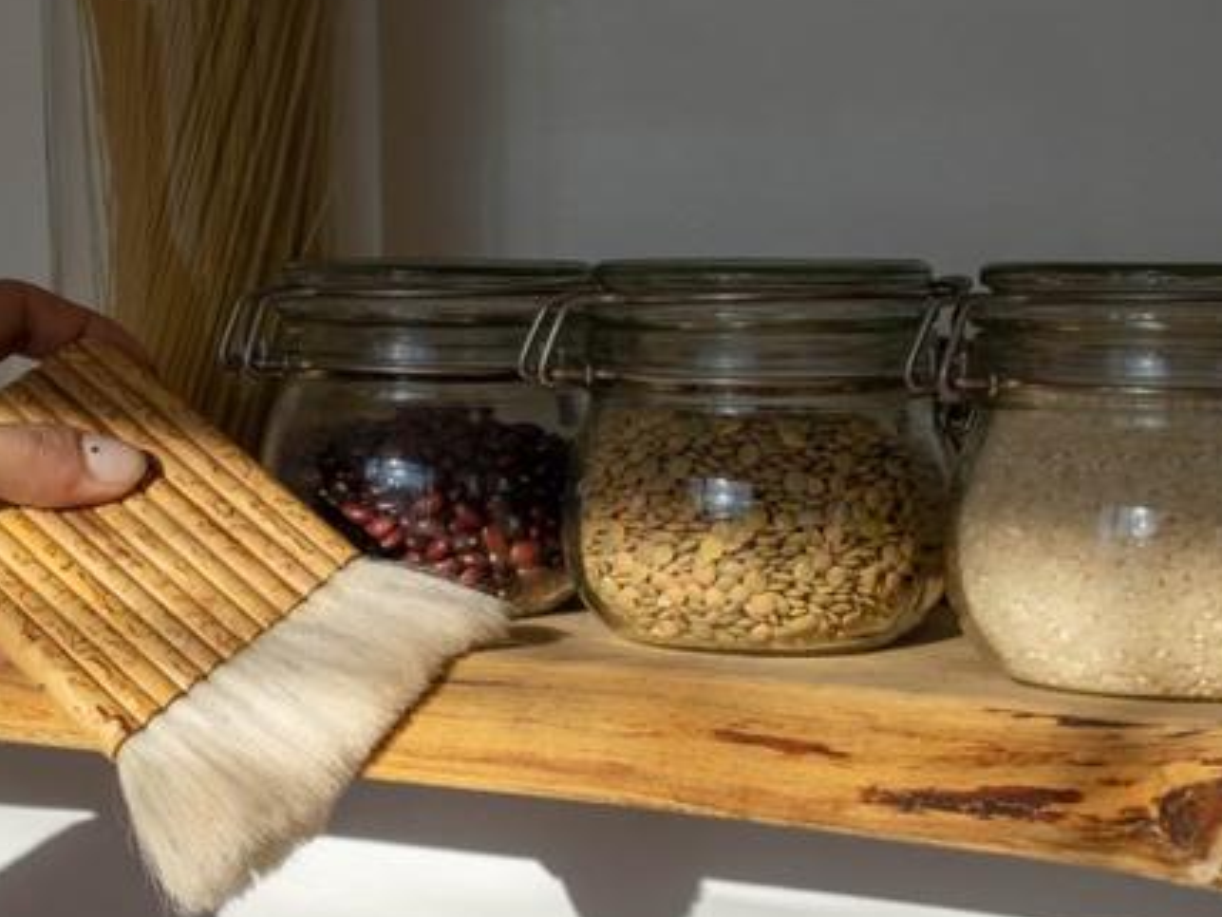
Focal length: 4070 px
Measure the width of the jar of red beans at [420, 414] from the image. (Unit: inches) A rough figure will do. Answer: around 4 inches
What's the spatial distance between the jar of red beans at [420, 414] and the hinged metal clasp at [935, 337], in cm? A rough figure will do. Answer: around 16 centimeters
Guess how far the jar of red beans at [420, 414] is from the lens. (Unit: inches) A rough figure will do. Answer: around 48 inches
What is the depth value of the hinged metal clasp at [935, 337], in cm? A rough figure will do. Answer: around 117 centimeters
